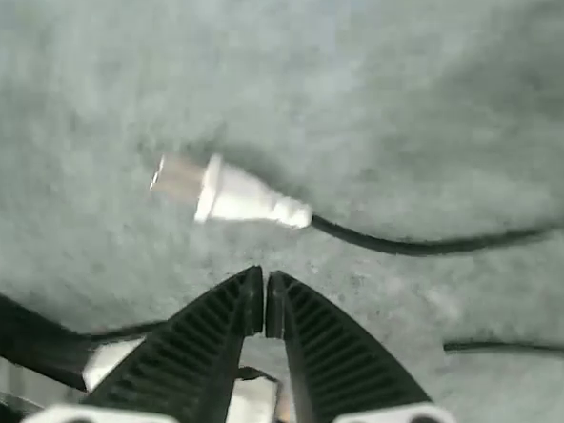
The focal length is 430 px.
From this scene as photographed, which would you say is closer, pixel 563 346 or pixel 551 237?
pixel 551 237

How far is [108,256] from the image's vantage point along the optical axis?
19.2cm

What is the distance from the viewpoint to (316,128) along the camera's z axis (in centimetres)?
13.9

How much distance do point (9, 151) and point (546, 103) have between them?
181 mm

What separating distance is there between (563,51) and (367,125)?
0.182 feet

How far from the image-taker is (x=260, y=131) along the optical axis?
0.466 feet

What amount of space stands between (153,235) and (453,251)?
11.9 cm

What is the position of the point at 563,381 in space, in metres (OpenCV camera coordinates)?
(0.136, 0.082, 0.208)

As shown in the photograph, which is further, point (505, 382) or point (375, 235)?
point (505, 382)

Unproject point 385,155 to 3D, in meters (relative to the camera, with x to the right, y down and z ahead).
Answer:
(0.034, -0.018, 0.142)

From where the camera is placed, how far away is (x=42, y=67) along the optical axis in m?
0.137

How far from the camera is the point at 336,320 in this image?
10.5 centimetres

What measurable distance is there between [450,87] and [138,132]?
0.101 meters

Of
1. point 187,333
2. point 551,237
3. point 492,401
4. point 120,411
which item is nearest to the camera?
point 120,411

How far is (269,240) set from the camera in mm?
172

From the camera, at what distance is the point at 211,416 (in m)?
0.086

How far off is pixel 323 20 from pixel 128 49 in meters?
0.059

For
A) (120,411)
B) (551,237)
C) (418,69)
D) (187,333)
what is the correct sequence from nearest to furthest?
(120,411) < (187,333) < (418,69) < (551,237)

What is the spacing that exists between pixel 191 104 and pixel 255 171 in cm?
3.1

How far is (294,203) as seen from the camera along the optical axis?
0.518 feet

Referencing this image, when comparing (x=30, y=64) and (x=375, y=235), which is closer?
(x=30, y=64)

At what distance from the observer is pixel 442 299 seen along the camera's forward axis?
0.181 meters

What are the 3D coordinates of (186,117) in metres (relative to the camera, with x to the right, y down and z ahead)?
(-0.031, -0.031, 0.142)
